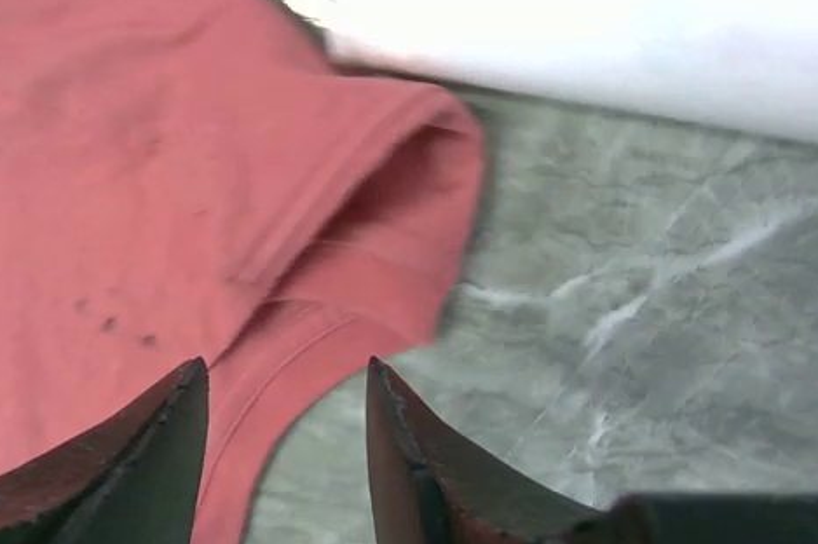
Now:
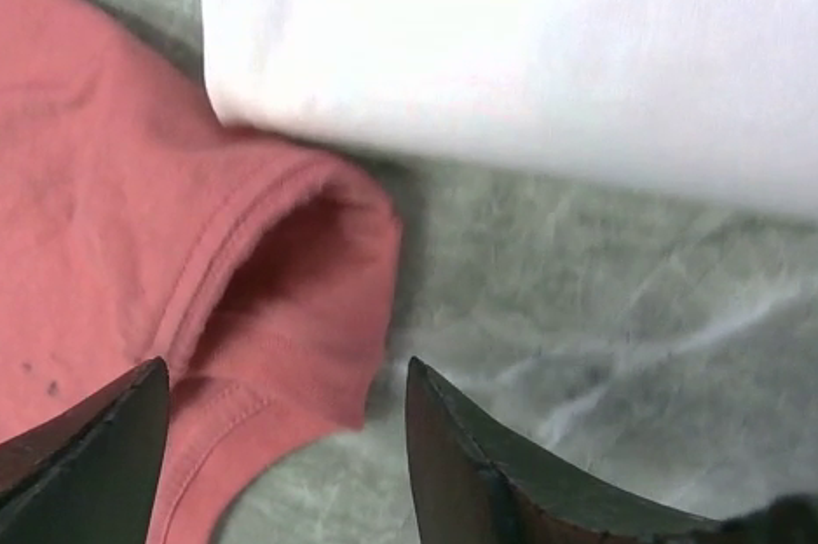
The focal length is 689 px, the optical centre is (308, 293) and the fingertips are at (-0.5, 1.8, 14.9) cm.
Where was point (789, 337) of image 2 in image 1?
[791, 248]
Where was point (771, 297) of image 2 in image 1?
[780, 216]
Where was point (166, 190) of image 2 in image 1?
[263, 128]
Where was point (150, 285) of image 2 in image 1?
[236, 219]
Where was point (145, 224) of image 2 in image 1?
[234, 161]
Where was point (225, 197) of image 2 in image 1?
[330, 135]
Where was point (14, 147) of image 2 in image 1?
[102, 82]
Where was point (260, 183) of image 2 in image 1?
[370, 119]
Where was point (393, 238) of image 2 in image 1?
[478, 167]
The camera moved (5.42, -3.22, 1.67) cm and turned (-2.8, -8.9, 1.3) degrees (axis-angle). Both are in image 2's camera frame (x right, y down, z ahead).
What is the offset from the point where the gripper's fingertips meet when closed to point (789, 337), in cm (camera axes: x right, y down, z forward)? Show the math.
Same point in image 1: (791, 248)
Lens distortion: small
Corrected for the turn = (791, 248) rotated by (2.8, 8.9, -1.3) degrees = (973, 192)
Shift in x = 973 − 789 = 184 px
Pixels from centre = 973 − 308 = 665 px
Depth = (focal length × move right − pixels from centre × move ahead) / shift = (689 × 5.42 − 665 × 1.67) / 184 = (3734.38 − 1110.55) / 184 = 2623.83 / 184 = 14.3 cm
Right of the camera ≈ 10.2 cm
Down from the camera ≈ 0.9 cm
From the fingertips = (right, down, depth) − fingertips = (10.2, 0.9, 14.3) − (-0.5, 1.8, 14.9) = (10.7, -0.9, -0.6) cm
Is that point where the fingertips would close? no
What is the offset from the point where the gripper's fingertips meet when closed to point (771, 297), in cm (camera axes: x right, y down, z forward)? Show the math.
Same point in image 1: (780, 216)
Lens distortion: small
Corrected for the turn = (780, 216) rotated by (2.8, 8.9, -1.3) degrees = (960, 155)
Shift in x = 960 − 771 = 189 px
Pixels from centre = 960 − 308 = 652 px
Depth = (focal length × move right − pixels from centre × move ahead) / shift = (689 × 5.42 − 652 × 1.67) / 189 = (3734.38 − 1088.84) / 189 = 2645.54 / 189 = 14.0 cm
Right of the camera = (x − centre x) × depth / focal length = (771 − 308) × 14.0 / 689 = 9.4 cm
Down from the camera = (y − centre y) × depth / focal length = (297 − 293) × 14.0 / 689 = 0.1 cm
From the fingertips = (right, down, depth) − fingertips = (9.4, 0.1, 14.0) − (-0.5, 1.8, 14.9) = (9.9, -1.7, -0.9) cm
Is that point where the fingertips would close? no
